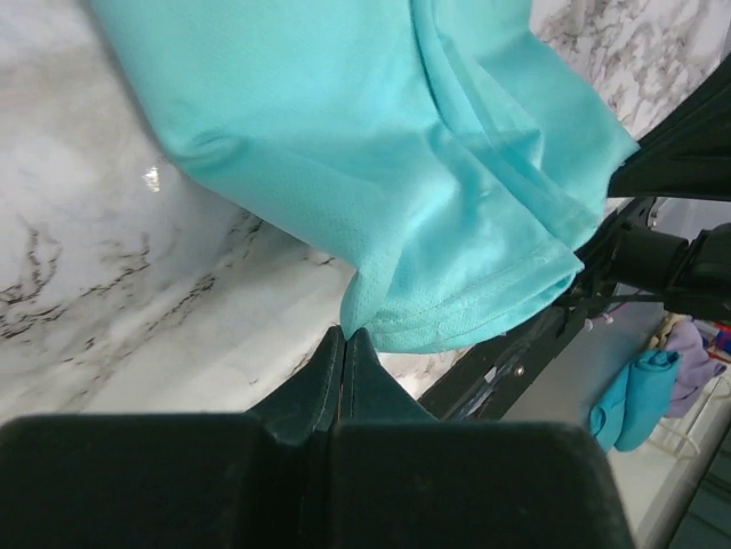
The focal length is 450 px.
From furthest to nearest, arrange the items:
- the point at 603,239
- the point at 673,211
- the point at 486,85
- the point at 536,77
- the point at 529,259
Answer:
the point at 673,211 > the point at 603,239 > the point at 536,77 > the point at 486,85 > the point at 529,259

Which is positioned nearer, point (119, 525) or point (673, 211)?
point (119, 525)

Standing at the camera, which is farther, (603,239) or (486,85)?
(603,239)

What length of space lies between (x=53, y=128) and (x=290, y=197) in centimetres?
7.1

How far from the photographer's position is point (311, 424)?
71mm

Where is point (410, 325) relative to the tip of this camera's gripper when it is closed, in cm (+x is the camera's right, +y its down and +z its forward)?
(2.1, -0.3, 0.7)

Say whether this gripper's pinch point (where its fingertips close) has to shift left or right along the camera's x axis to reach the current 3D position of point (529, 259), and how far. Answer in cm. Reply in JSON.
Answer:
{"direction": "right", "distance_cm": 7.2}

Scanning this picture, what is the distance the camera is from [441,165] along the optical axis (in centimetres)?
20.0

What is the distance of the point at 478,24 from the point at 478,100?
4.4cm

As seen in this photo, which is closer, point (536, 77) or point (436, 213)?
point (436, 213)

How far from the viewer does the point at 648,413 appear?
2.494 feet

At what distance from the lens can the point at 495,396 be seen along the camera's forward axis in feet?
1.33

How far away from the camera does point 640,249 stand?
44.3 centimetres

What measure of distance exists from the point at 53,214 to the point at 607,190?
0.867 feet

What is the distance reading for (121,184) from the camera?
5.73 inches

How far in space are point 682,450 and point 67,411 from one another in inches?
105.39

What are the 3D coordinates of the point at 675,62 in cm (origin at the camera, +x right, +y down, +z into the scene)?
(30.2, -21.3, 43.4)

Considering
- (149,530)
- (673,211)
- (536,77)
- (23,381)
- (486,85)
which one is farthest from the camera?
(673,211)

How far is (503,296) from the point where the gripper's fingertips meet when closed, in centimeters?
6.3

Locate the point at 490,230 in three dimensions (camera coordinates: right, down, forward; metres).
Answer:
(0.050, -0.020, 0.182)

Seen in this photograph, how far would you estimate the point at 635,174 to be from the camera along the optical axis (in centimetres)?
24.7

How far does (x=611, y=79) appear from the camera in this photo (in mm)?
355

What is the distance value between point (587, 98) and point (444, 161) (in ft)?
0.33

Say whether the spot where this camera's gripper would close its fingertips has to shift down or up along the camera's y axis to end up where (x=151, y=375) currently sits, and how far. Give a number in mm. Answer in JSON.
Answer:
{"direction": "down", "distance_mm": 19}

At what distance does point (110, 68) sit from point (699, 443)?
9.018 ft

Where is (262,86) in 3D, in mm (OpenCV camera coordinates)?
(-38, -69, 159)

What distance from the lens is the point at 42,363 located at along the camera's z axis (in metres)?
0.15
